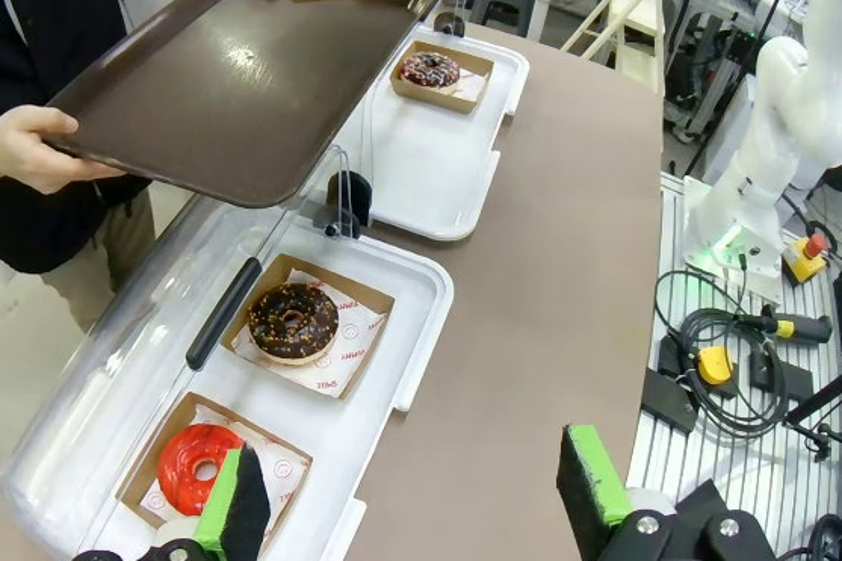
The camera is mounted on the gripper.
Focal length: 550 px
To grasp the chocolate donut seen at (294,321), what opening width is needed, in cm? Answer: Roughly 9.3 centimetres.
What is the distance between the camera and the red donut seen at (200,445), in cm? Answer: Estimated at 48.3 centimetres.
